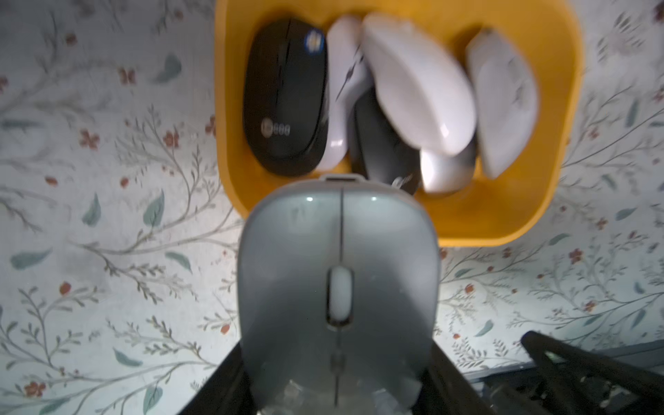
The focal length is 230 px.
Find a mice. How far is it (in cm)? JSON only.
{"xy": [284, 105], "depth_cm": 14.7}
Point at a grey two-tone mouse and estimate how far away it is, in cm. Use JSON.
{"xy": [349, 300], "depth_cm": 5.9}
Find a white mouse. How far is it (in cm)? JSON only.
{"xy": [499, 71], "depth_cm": 15.8}
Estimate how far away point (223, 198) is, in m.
0.20
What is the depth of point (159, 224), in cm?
19.5
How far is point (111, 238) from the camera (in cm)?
19.1
